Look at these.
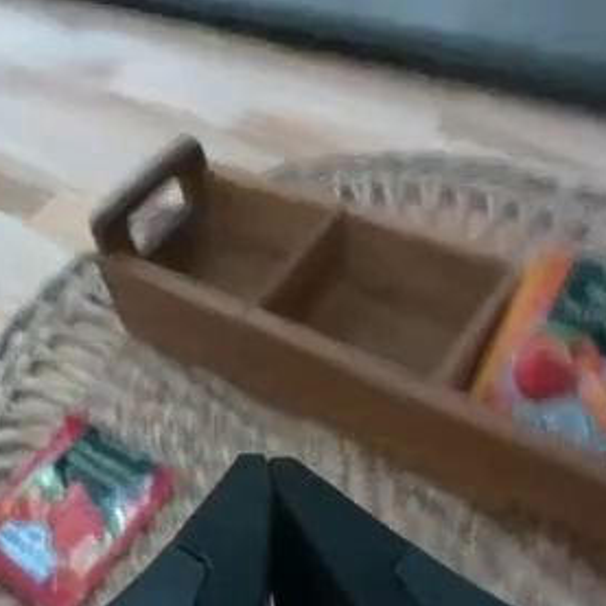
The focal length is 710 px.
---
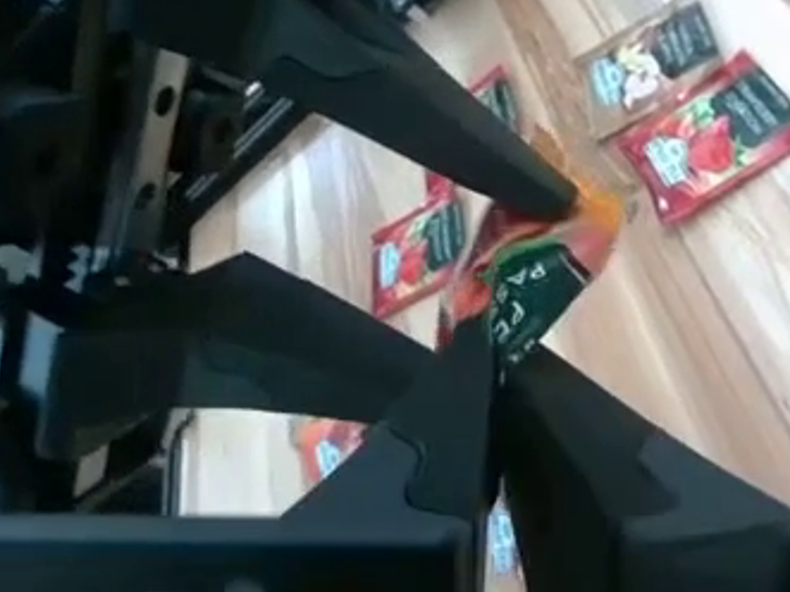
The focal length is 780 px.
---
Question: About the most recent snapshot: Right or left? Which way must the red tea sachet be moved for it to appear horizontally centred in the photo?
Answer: left

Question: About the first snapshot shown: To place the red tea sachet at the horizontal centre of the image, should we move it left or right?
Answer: right

